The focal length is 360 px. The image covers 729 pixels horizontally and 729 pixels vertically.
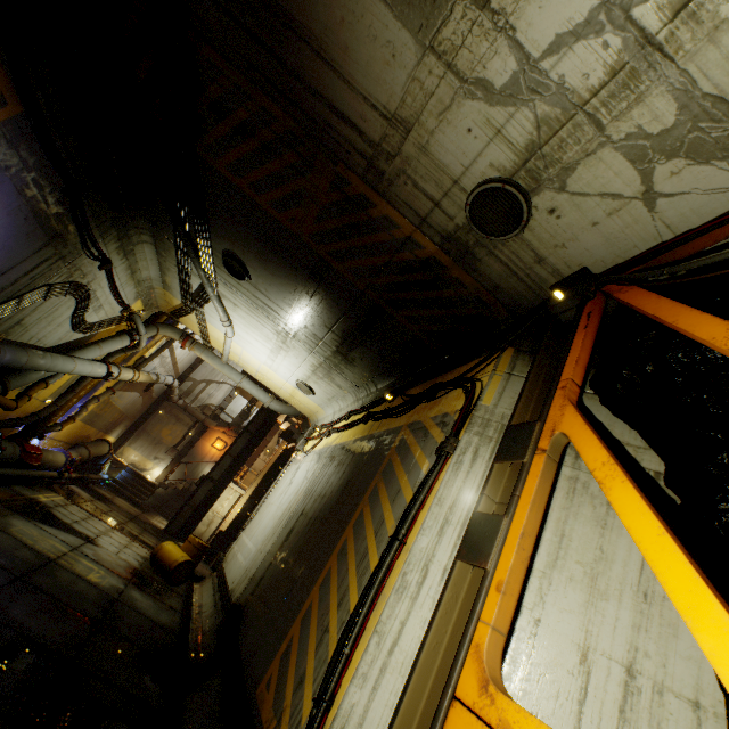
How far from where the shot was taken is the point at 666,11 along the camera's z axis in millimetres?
2836

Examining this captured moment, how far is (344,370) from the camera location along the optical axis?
10.7 meters

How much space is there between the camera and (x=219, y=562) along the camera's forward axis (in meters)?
13.0

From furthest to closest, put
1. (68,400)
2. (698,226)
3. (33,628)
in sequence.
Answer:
(68,400), (33,628), (698,226)

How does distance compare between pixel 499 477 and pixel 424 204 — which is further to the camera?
pixel 424 204

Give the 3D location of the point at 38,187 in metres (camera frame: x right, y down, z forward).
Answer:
(-6.20, -3.36, 6.92)

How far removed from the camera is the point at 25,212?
23.1ft

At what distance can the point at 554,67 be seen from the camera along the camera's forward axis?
134 inches

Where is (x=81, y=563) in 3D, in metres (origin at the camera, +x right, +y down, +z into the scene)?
(-6.29, 4.42, 8.10)

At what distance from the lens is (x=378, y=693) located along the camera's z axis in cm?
338

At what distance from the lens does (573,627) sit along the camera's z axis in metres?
3.30

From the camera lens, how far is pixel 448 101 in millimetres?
4070

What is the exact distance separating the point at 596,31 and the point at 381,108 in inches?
89.7

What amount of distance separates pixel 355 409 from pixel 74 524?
335 inches

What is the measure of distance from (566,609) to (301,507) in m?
6.75

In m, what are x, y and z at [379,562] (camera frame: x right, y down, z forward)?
(0.18, 2.35, 4.33)

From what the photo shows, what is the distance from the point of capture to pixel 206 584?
1217cm

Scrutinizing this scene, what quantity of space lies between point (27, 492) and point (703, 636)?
14.2 metres

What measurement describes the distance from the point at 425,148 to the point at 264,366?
10.9 metres

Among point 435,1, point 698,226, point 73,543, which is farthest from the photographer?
point 73,543

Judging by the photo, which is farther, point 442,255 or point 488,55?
point 442,255

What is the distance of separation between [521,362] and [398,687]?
4.06 metres

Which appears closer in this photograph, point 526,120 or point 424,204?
point 526,120
